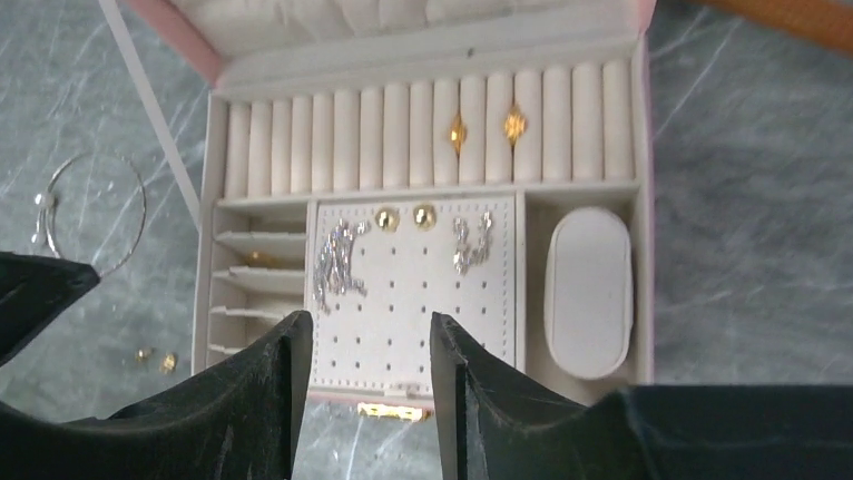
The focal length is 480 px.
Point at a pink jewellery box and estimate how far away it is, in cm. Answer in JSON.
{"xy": [428, 158], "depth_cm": 24.9}
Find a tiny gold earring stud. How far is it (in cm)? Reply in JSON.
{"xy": [517, 123], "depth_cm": 23.3}
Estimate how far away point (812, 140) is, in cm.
25.5
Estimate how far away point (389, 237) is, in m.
0.243
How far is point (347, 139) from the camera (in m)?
0.263
